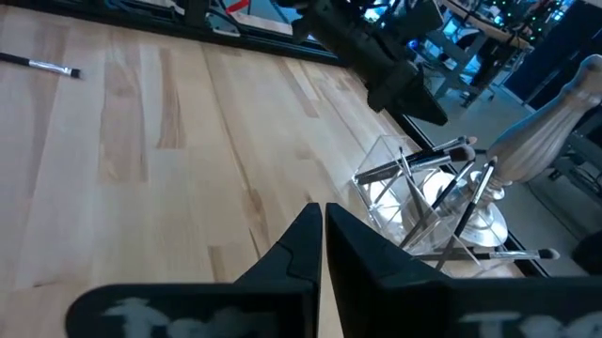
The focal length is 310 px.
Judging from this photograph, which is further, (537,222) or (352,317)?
(537,222)

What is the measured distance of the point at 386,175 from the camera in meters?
0.383

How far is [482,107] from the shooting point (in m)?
3.693

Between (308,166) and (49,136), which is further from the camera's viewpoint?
(308,166)

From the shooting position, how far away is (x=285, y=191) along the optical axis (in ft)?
1.207

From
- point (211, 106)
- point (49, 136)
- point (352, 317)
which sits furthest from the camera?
point (211, 106)

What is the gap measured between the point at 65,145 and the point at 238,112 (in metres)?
0.211

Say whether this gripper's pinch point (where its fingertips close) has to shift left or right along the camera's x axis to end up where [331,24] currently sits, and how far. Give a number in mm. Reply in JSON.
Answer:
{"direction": "right", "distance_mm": 25}

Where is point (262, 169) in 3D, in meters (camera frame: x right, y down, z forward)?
(-0.045, 0.004, 0.378)

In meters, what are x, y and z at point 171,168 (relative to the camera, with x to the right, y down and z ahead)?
(-0.138, 0.003, 0.328)

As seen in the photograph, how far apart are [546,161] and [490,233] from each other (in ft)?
0.366

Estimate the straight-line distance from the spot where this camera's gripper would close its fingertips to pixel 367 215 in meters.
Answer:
0.293

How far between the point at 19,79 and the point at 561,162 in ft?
11.354

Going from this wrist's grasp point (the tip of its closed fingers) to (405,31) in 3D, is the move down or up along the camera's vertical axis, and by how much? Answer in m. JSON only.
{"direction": "up", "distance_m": 0.168}

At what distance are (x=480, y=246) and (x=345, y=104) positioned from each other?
33.1cm

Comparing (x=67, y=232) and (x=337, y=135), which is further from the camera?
(x=337, y=135)

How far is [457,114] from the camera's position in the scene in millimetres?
3238

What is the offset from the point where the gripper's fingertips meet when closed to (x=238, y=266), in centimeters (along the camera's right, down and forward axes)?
(-6.6, 7.3, 17.0)

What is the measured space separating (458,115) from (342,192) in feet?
10.777

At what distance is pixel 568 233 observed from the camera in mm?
2264

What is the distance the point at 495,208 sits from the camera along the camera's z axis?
42.3cm

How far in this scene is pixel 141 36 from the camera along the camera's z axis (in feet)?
1.622

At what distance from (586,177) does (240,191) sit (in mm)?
3278

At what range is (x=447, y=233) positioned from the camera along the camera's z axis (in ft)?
1.036

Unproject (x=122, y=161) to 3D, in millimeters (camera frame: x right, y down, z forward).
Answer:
(-181, -4, 311)

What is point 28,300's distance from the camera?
0.206 meters

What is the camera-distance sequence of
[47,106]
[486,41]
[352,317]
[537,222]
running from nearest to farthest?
1. [352,317]
2. [47,106]
3. [537,222]
4. [486,41]
